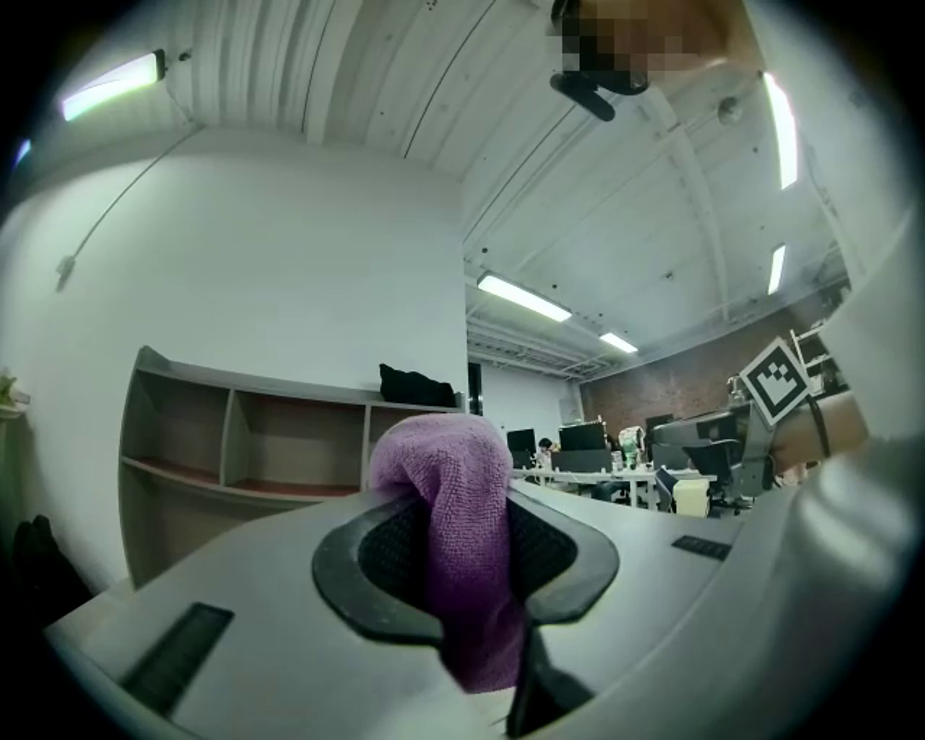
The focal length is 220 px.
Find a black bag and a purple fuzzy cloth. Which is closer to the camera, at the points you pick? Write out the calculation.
Black bag: at (399, 386), depth ≈ 58.3 cm
Purple fuzzy cloth: at (454, 458), depth ≈ 8.2 cm
Comparison: 8.2 < 58.3
Closer: purple fuzzy cloth
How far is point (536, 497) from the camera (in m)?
0.079
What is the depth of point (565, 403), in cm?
494.3
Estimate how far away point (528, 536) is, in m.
0.068
